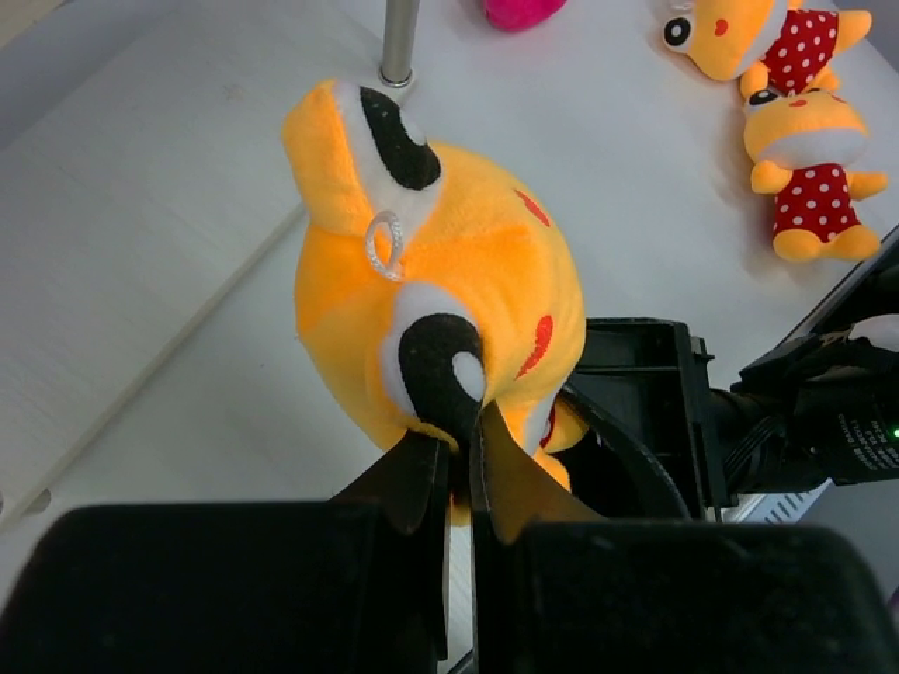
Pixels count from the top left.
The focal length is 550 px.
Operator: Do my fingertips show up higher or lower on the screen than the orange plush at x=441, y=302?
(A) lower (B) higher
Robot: A
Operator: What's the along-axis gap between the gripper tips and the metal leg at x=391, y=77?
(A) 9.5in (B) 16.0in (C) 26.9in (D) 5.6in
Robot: B
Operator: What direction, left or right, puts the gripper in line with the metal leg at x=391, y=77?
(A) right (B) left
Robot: B
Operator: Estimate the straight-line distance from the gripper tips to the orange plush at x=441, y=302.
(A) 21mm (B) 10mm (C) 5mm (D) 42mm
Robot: D
